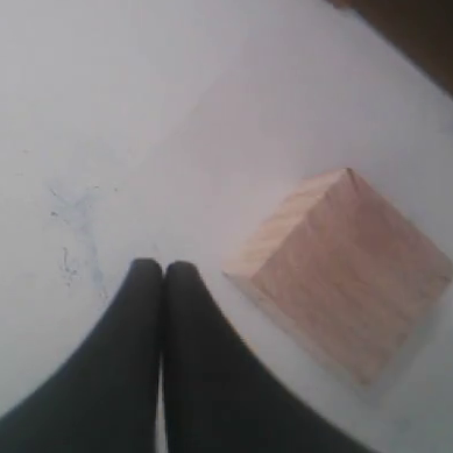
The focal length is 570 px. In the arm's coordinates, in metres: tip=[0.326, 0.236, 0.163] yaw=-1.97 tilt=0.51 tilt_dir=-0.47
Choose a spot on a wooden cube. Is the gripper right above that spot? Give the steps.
Wooden cube: at (340, 271)
Going straight down, the gripper lands at: (142, 270)
Offset right in the picture ≈ 0.072 m
Offset up in the picture ≈ 0.003 m
Picture right, in the arm's axes = (cos(yaw), sin(yaw)) = (cos(-1.97), sin(-1.97)) = (-0.389, -0.921)
Picture up, in the arm's axes = (-sin(yaw), cos(yaw)) = (0.921, -0.389)
Move = offset right · picture right + offset up · picture up = 0.072 · (-0.389, -0.921) + 0.003 · (0.921, -0.389) = (-0.025, -0.067) m
Goal = tip + move = (0.326, 0.236) + (-0.025, -0.067) = (0.301, 0.169) m
Distance to move = √((-0.025)² + (-0.067)²) = 0.072 m
Lined up (within 0.02 m)? 0.072 ≥ 0.02, so no
